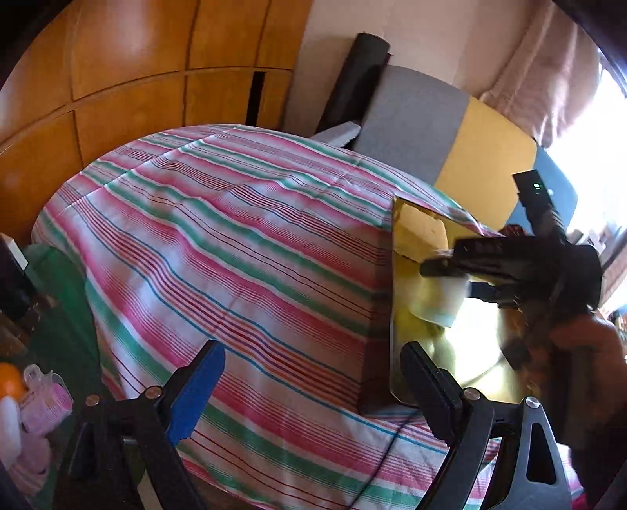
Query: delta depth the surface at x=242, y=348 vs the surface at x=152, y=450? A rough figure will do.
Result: 141 millimetres
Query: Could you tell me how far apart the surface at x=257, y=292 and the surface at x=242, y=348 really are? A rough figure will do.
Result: 60 millimetres
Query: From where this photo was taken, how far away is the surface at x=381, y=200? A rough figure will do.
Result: 397 millimetres
